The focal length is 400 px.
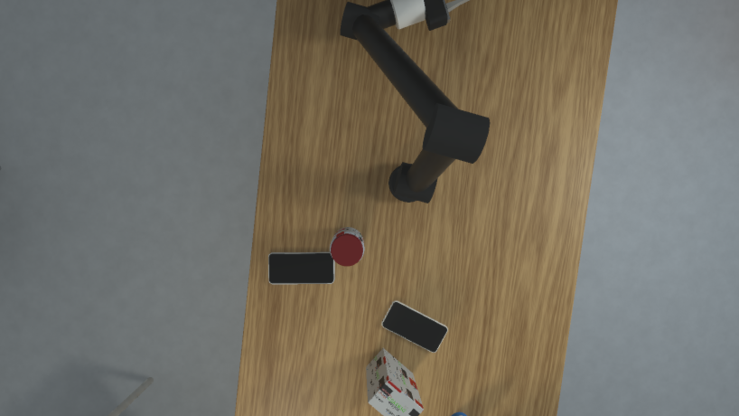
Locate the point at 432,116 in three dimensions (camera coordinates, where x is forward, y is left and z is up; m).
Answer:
(0.558, -0.087, 0.128)

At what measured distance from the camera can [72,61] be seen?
162.2 cm

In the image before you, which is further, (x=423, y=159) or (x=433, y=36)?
(x=433, y=36)

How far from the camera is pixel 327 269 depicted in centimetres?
92.2

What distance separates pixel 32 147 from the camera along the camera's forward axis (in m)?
1.64

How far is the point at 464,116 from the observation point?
52.7 cm

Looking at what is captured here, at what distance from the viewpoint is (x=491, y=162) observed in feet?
3.05

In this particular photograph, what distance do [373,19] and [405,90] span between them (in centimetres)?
26.2

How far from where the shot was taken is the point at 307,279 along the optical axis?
92.2 centimetres

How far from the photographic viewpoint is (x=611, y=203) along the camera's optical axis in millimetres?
1731

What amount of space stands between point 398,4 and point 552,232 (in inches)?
24.08

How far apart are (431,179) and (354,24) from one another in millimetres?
365

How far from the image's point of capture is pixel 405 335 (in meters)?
0.94

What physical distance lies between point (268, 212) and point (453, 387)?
0.61 m

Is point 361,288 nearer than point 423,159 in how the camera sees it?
No

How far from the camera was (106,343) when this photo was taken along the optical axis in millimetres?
1691

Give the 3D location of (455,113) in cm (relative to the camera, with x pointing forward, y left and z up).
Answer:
(52.6, -11.3, 12.4)

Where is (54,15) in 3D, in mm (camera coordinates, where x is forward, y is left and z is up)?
(1610, 1297, 790)

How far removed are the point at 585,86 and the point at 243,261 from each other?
54.55 inches

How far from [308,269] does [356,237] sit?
0.588 ft
